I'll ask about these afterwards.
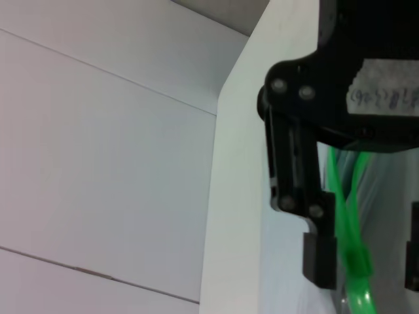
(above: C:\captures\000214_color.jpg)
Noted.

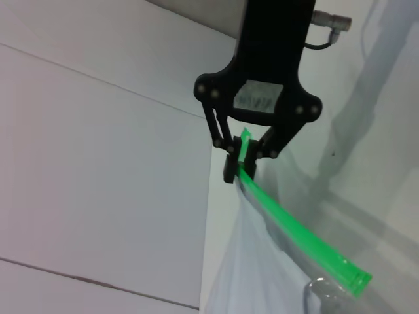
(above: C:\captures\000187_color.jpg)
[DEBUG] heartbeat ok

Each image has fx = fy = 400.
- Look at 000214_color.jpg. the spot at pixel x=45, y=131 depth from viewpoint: 0.599 m.
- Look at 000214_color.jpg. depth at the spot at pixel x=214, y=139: 0.770 m.
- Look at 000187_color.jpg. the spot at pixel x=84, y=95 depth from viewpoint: 0.706 m.
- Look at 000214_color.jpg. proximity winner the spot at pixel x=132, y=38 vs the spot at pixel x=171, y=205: The spot at pixel x=171, y=205.
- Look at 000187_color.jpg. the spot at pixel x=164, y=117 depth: 0.762 m.
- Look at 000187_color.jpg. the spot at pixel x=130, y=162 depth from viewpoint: 0.653 m.
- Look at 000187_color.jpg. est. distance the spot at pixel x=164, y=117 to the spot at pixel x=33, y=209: 0.310 m.
